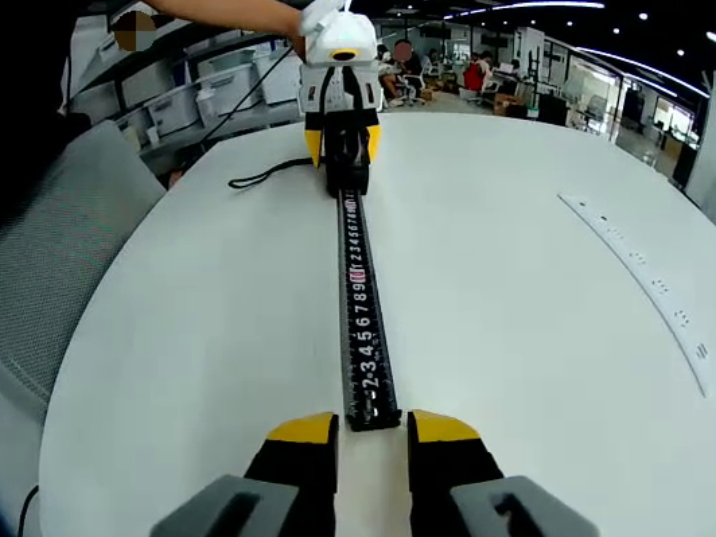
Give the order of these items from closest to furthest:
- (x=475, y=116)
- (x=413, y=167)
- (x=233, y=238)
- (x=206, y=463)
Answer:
(x=206, y=463)
(x=233, y=238)
(x=413, y=167)
(x=475, y=116)

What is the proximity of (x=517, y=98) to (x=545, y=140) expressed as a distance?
440.8 centimetres

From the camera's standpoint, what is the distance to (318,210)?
28.0cm

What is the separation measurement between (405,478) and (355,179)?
260mm

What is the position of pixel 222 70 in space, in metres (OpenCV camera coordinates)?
(-0.654, -0.935, 0.991)

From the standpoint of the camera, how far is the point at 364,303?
173 mm

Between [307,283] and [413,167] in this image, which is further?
[413,167]

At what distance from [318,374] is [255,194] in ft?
0.835

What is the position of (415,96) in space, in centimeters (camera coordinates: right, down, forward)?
(85.9, -275.3, 386.4)

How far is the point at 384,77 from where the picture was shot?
3.547m

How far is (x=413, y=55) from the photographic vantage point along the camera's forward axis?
136.42 inches

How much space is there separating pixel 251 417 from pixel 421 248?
174 millimetres

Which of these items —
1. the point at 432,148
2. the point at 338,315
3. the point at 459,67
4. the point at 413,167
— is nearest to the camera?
the point at 338,315

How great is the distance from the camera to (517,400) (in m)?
0.125

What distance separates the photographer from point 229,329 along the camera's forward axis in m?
0.178

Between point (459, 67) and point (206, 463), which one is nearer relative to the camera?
point (206, 463)

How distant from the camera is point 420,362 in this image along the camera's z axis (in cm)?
15.1

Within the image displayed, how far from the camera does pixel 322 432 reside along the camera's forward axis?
84 millimetres

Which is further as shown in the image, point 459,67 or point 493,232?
point 459,67

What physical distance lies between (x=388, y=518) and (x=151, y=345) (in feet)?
0.641

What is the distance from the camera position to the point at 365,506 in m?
0.095

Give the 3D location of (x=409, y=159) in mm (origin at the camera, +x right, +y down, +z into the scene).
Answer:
(70, -151, 369)

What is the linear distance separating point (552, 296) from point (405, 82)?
4.596 meters
